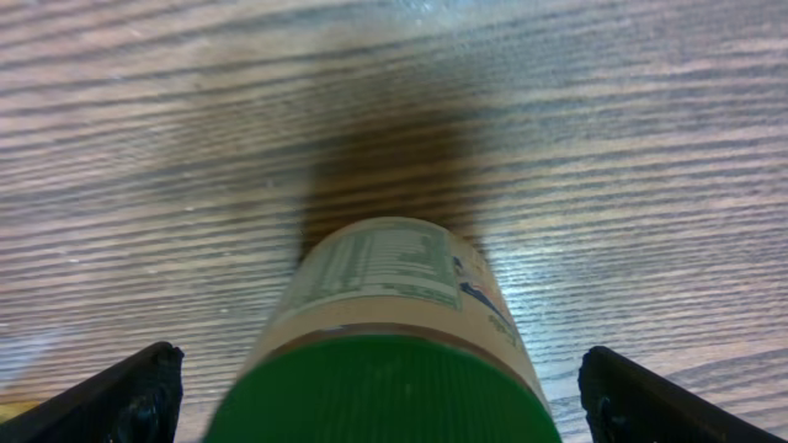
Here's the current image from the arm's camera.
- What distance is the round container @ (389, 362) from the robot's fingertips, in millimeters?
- From the fingertips, the distance to the round container @ (389, 362) comes to 36 mm.
